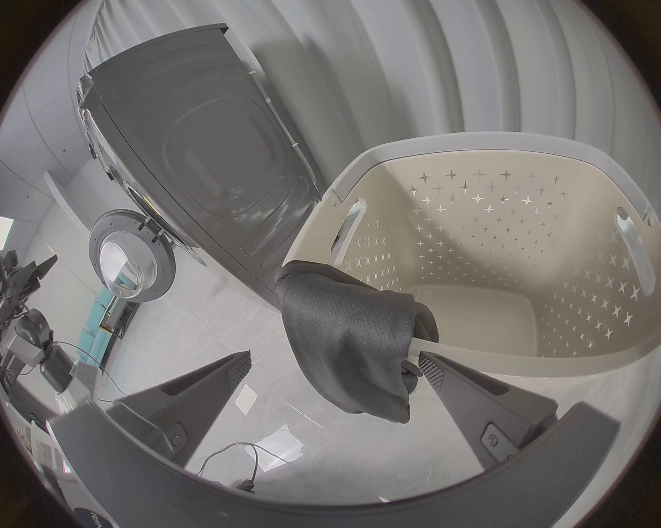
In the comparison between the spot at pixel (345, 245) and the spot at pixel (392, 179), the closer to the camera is the spot at pixel (345, 245).
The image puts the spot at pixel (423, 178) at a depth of 23.5 cm.
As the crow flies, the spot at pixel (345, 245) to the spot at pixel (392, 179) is 13.9 cm.
